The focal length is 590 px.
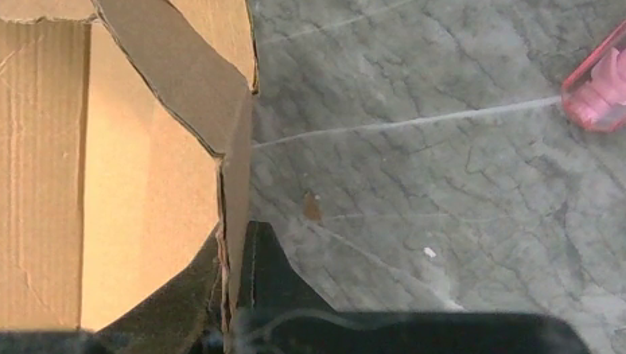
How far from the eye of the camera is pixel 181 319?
8.2cm

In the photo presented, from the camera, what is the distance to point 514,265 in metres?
0.208

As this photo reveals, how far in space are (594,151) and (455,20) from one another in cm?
6.1

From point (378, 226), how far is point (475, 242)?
36 millimetres

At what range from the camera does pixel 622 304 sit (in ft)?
0.641

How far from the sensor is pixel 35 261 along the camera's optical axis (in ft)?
0.647

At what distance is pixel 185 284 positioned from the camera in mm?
98

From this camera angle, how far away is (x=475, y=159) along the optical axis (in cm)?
20.6

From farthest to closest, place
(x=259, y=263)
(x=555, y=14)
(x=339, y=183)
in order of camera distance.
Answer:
1. (x=339, y=183)
2. (x=555, y=14)
3. (x=259, y=263)

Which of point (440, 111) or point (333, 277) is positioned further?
point (333, 277)

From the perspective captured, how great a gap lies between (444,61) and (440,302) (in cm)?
8.8

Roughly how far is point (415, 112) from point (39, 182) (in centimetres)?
13.4

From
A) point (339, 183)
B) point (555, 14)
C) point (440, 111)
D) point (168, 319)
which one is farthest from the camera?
point (339, 183)

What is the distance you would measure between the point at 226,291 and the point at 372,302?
5.77 inches

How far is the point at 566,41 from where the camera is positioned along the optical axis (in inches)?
7.34

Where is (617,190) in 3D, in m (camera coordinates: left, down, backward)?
(-0.095, 0.004, -0.189)

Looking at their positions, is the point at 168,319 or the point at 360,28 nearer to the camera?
the point at 168,319

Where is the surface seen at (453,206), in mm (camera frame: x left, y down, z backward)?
(-49, 10, -213)

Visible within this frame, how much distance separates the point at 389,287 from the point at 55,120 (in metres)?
0.138

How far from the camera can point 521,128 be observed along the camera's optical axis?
0.647 ft

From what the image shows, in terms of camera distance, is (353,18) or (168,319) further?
(353,18)

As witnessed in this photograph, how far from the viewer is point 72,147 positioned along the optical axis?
197 millimetres

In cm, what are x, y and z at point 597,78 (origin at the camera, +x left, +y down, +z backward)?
(-8.3, -2.9, -17.7)
